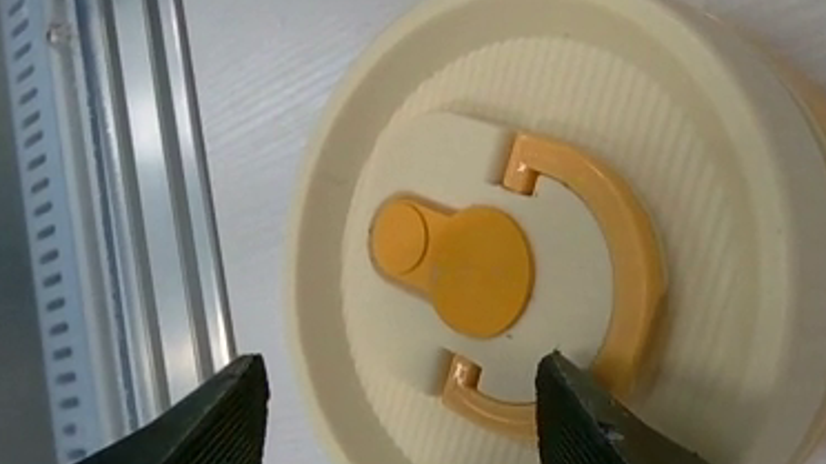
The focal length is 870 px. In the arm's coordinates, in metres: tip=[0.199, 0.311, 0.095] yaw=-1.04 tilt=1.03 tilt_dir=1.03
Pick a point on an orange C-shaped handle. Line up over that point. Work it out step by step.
Orange C-shaped handle: at (638, 271)
Where the gripper would land: (471, 360)
Error right in the picture ~ 0.034 m
Error up in the picture ~ 0.019 m
Picture right, in the arm's axes = (cos(yaw), sin(yaw)) = (cos(-1.04), sin(-1.04)) = (0.506, -0.862)
Picture up, in the arm's axes = (-sin(yaw), cos(yaw)) = (0.862, 0.506)
Move = error right * picture right + error up * picture up = 0.034 * (0.506, -0.862) + 0.019 * (0.862, 0.506) = (0.034, -0.020) m
New position = tip + move = (0.199, 0.311) + (0.034, -0.020) = (0.233, 0.291) m
Distance to move = sqrt(0.034**2 + (-0.020)**2) = 0.039 m
Lined up already (within 0.02 m)? 0.039 >= 0.02, so no
